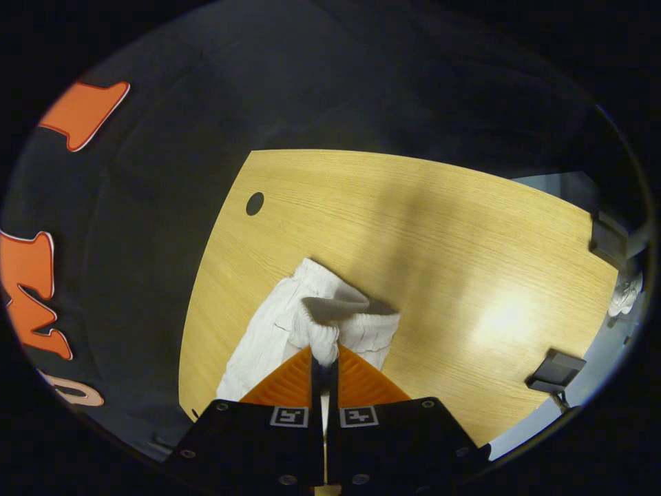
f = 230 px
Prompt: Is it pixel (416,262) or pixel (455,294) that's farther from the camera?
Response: pixel (416,262)

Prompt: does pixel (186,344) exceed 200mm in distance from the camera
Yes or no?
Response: yes

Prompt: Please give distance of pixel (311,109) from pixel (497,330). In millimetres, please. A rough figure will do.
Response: 563

